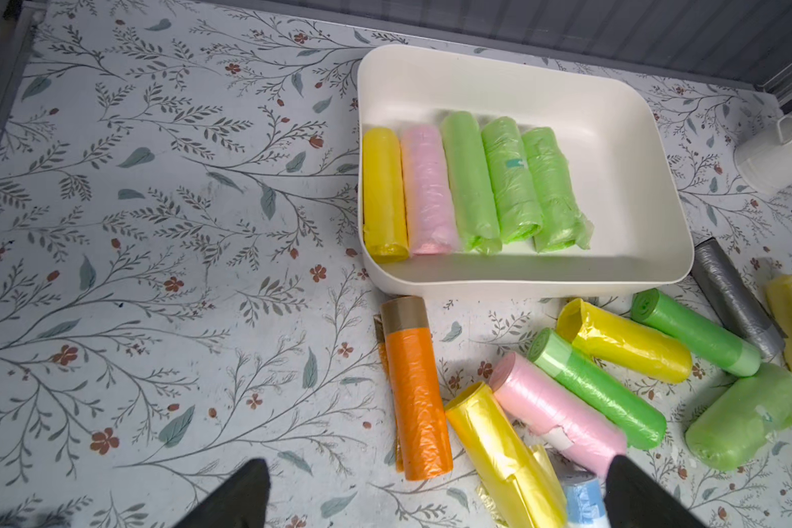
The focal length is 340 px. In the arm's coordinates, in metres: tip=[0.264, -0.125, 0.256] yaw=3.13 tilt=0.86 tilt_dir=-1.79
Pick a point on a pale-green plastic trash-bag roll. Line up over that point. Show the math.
Pale-green plastic trash-bag roll: at (568, 230)
Spot straight below the gripper: (373, 438)
Error right in the picture ≈ 0.195 m
Error up in the picture ≈ 0.196 m
Picture right, in the arm's axes = (cos(yaw), sin(yaw)) = (cos(3.13), sin(3.13)) = (-1.000, 0.012)
Picture up, in the arm's axes = (-sin(yaw), cos(yaw)) = (-0.012, -1.000)
Move = error right * picture right + error up * picture up = 0.195 * (-1.000, 0.012) + 0.196 * (-0.012, -1.000) = (-0.197, -0.194) m
Goal = tip + move = (0.264, -0.125) + (-0.197, -0.194) = (0.067, -0.319) m
Length of the move = sqrt((-0.197)^2 + (-0.194)^2) = 0.276 m
Lined up before moving (within 0.02 m)? 0.276 >= 0.02, so no
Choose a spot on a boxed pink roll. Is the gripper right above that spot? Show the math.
Boxed pink roll: at (430, 211)
Spot straight below the gripper: (373, 438)
Error right in the picture ≈ 0.040 m
Error up in the picture ≈ 0.196 m
Picture right, in the arm's axes = (cos(yaw), sin(yaw)) = (cos(3.13), sin(3.13)) = (-1.000, 0.012)
Picture up, in the arm's axes = (-sin(yaw), cos(yaw)) = (-0.012, -1.000)
Move = error right * picture right + error up * picture up = 0.040 * (-1.000, 0.012) + 0.196 * (-0.012, -1.000) = (-0.042, -0.196) m
Goal = tip + move = (0.264, -0.125) + (-0.042, -0.196) = (0.222, -0.321) m
Length of the move = sqrt((-0.042)^2 + (-0.196)^2) = 0.200 m
Lined up (within 0.02 m)? 0.200 >= 0.02, so no
